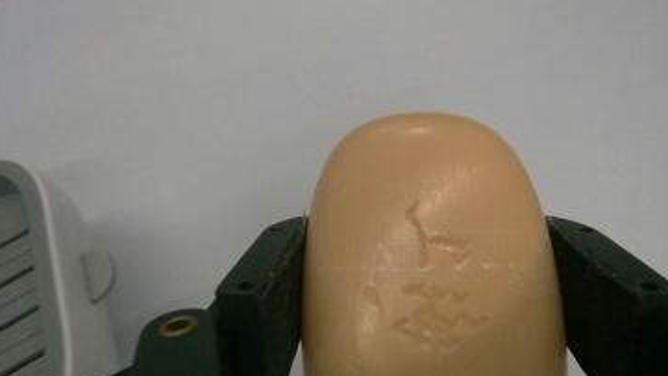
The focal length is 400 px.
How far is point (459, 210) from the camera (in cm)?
7.9
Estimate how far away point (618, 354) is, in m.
0.07
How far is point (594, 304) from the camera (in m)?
0.08
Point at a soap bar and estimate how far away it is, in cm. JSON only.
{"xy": [433, 338], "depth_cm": 7.1}
